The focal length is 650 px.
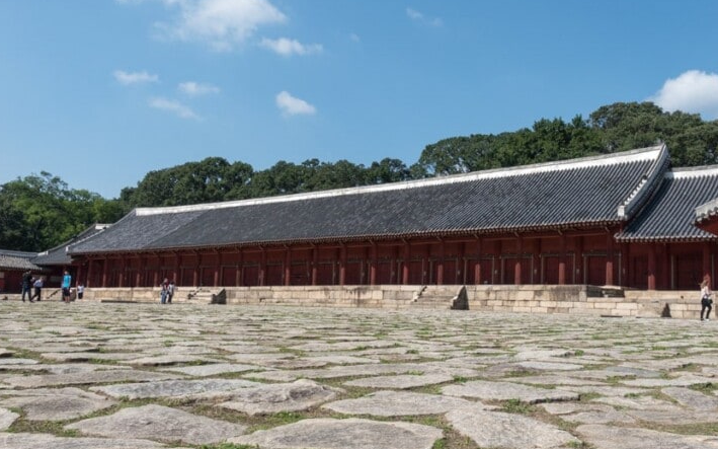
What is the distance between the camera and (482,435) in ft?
8.45

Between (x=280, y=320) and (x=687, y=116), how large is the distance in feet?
169

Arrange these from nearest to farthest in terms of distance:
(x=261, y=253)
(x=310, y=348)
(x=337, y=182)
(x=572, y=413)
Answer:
(x=572, y=413) → (x=310, y=348) → (x=261, y=253) → (x=337, y=182)

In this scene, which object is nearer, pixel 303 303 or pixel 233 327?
pixel 233 327

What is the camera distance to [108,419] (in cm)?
283

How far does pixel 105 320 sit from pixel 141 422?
30.1 ft

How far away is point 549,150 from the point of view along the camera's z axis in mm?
49277

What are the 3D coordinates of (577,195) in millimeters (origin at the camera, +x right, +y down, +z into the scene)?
(9301, -1253, 27290)

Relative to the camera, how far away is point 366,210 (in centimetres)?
3427

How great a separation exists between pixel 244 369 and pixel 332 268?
28659 millimetres

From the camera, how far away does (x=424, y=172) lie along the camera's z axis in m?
69.2

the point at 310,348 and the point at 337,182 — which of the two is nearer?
the point at 310,348

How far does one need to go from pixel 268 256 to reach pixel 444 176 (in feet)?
33.8

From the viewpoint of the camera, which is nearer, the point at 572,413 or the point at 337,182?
the point at 572,413

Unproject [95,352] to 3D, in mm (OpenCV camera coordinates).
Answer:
(-2156, 1055, 5540)

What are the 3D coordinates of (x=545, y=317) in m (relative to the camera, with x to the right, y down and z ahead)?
(5.05, 2.53, 17.33)

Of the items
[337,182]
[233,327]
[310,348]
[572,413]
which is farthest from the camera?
[337,182]

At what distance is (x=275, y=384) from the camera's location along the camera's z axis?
3.76m

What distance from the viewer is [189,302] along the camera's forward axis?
3302 cm

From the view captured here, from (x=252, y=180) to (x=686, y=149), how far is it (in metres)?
47.6

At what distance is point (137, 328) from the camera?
29.5 feet

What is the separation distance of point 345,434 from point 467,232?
25.2 meters

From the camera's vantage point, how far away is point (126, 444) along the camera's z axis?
2351 millimetres
